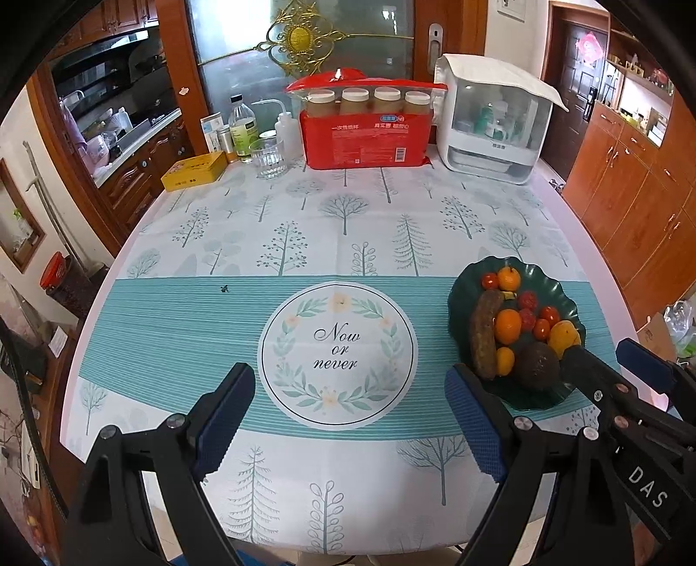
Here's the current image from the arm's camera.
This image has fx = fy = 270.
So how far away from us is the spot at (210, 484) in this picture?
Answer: approx. 9.0 inches
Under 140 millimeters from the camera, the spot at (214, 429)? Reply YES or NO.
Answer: YES
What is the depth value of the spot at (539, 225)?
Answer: approx. 18.0 inches
